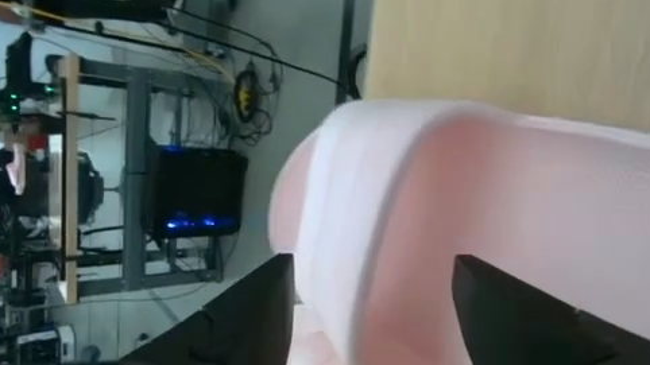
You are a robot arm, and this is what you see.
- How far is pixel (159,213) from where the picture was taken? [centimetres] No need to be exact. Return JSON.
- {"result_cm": 224}
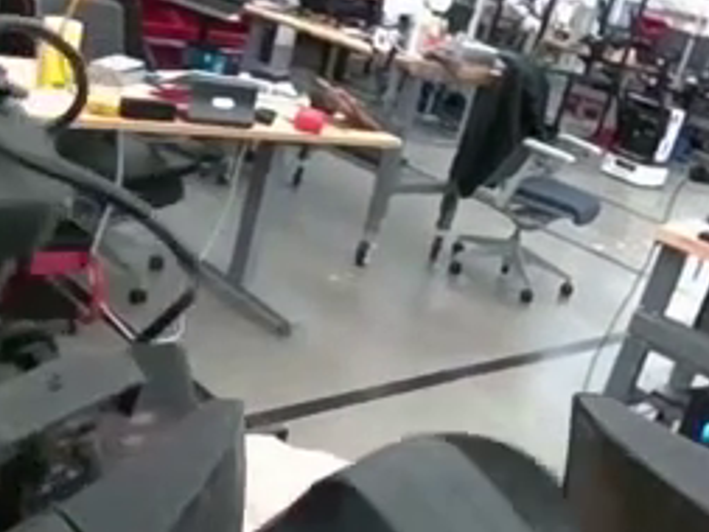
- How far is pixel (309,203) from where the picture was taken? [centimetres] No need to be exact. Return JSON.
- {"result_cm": 478}
